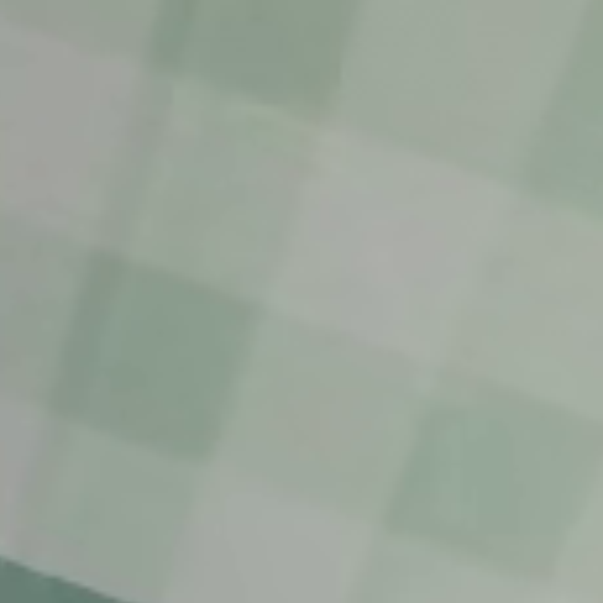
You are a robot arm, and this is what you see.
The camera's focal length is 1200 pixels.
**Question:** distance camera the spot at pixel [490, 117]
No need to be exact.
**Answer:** The spot at pixel [490, 117] appears at a camera distance of 25 cm.

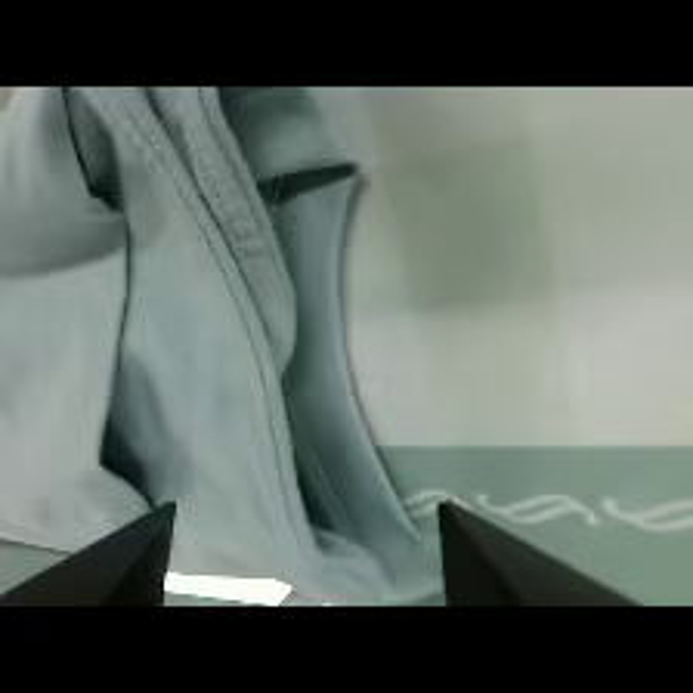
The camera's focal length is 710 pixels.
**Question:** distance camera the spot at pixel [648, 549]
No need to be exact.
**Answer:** The spot at pixel [648, 549] appears at a camera distance of 21 cm.

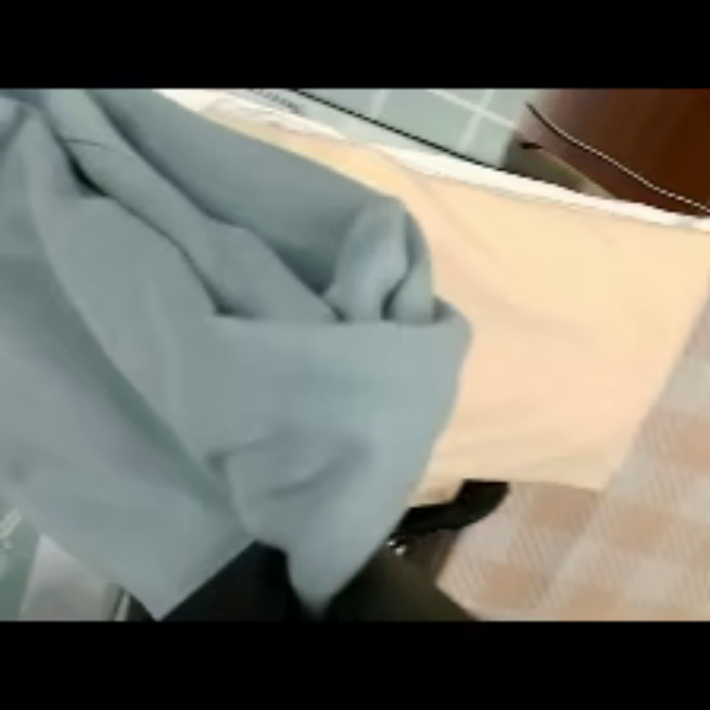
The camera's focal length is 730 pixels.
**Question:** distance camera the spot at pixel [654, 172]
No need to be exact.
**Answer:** The spot at pixel [654, 172] appears at a camera distance of 49 cm.

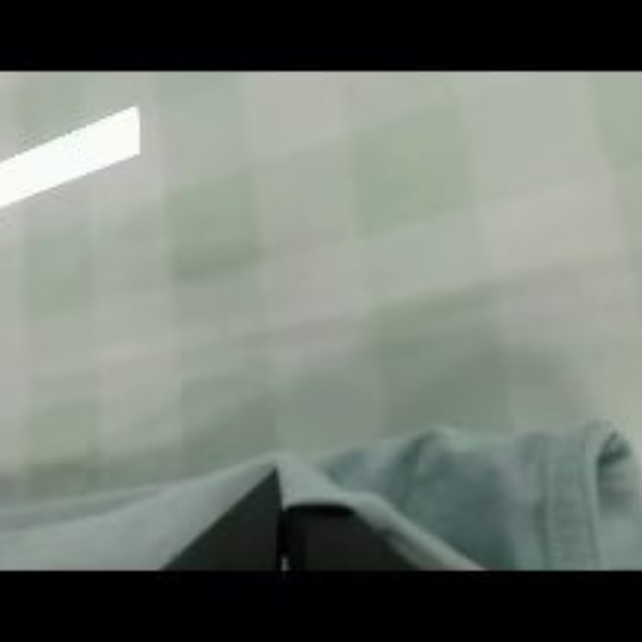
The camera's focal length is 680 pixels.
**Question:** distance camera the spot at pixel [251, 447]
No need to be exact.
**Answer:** The spot at pixel [251, 447] appears at a camera distance of 24 cm.

